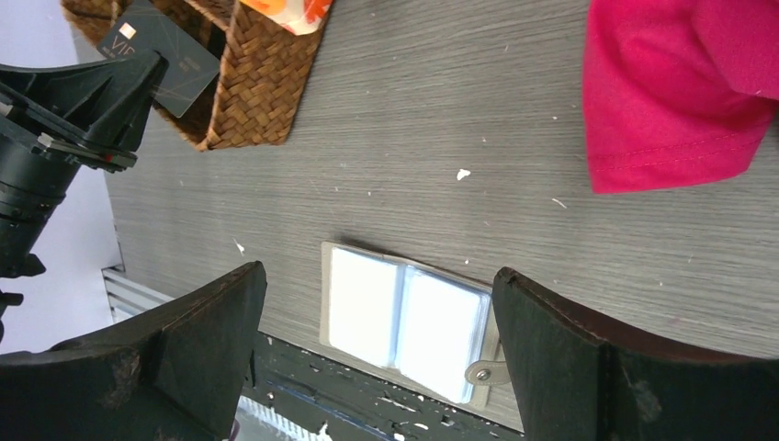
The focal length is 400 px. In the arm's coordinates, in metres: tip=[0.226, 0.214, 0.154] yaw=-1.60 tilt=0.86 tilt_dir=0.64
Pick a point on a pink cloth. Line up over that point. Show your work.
Pink cloth: pixel (680, 89)
Where the gripper would land: (504, 211)
Gap right in the image ≈ 0.085 m
Gap up in the image ≈ 0.072 m
Image right, in the arm's axes = (cos(yaw), sin(yaw)) = (cos(-1.60), sin(-1.60)) = (-0.029, -1.000)
Image up, in the arm's axes = (-sin(yaw), cos(yaw)) = (1.000, -0.029)
Move = gap right · image right + gap up · image up = 0.085 · (-0.029, -1.000) + 0.072 · (1.000, -0.029) = (0.070, -0.087) m
Goal = tip + move = (0.226, 0.214) + (0.070, -0.087) = (0.296, 0.127) m
Length of the move = √(0.070² + (-0.087)²) = 0.112 m
Already lined up (within 0.02 m)? 0.112 ≥ 0.02, so no
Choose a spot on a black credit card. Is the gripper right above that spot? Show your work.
Black credit card: pixel (144, 31)
Where the gripper would land: (504, 211)
Gap right in the image ≈ -0.254 m
Gap up in the image ≈ 0.125 m
Image right, in the arm's axes = (cos(yaw), sin(yaw)) = (cos(-1.60), sin(-1.60)) = (-0.029, -1.000)
Image up, in the arm's axes = (-sin(yaw), cos(yaw)) = (1.000, -0.029)
Move = gap right · image right + gap up · image up = -0.254 · (-0.029, -1.000) + 0.125 · (1.000, -0.029) = (0.132, 0.250) m
Goal = tip + move = (0.226, 0.214) + (0.132, 0.250) = (0.358, 0.464) m
Length of the move = √(0.132² + 0.250²) = 0.283 m
Lined up (within 0.02 m)? 0.283 ≥ 0.02, so no
